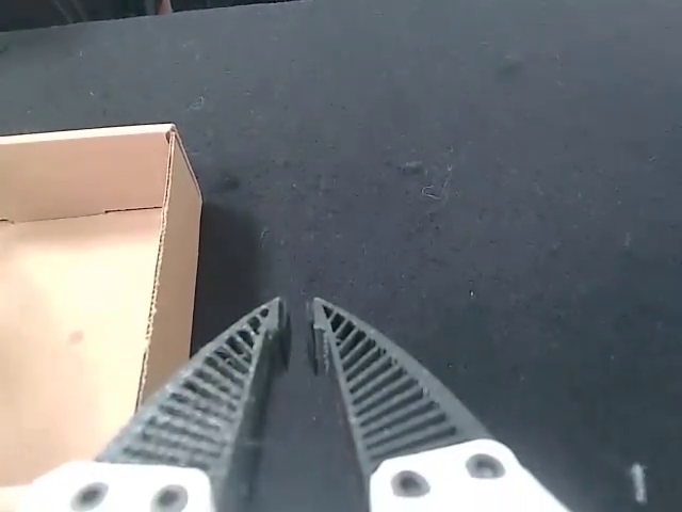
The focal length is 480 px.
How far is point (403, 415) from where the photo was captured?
9.1cm

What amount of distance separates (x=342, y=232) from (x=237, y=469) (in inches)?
6.32

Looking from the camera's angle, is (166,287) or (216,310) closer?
(166,287)

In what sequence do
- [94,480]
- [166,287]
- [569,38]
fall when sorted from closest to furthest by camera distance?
[94,480] < [166,287] < [569,38]

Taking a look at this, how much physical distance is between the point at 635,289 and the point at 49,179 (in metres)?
0.268

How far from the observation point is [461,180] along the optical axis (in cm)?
25.2

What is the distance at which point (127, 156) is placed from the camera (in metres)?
0.214

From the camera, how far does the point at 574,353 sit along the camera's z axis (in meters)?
0.199

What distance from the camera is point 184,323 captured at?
19.9 cm

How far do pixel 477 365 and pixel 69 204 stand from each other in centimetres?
20.5

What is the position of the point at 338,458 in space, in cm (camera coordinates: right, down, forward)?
(0.1, 7.8, 18.1)

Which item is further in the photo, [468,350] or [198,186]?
[198,186]

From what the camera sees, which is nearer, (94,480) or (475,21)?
(94,480)

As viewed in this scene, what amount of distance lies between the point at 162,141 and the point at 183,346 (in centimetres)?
8.7

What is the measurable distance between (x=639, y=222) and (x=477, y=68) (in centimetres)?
13.4

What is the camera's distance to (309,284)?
0.728 feet

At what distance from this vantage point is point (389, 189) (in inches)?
9.88

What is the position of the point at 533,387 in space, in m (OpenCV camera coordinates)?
(0.079, 0.054, 0.192)

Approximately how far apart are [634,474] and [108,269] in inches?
9.17

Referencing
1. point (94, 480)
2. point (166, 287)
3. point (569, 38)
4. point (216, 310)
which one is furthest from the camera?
point (569, 38)

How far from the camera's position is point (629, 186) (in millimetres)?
245

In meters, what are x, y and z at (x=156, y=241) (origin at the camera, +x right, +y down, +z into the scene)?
(-0.087, -0.005, 0.236)

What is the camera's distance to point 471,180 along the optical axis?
25.2 centimetres
